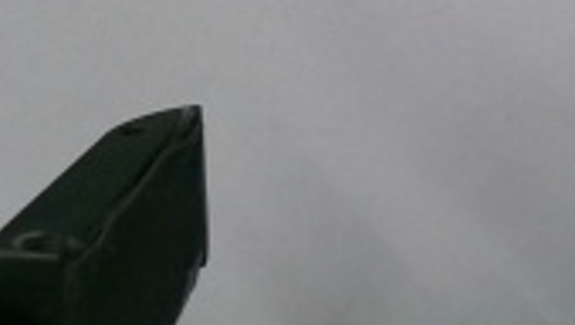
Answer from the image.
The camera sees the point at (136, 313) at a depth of 79 mm.
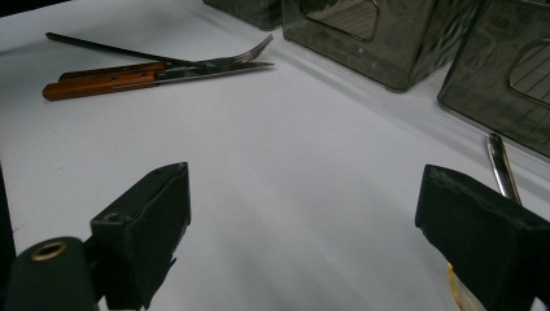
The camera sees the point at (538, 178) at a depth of 163 mm.
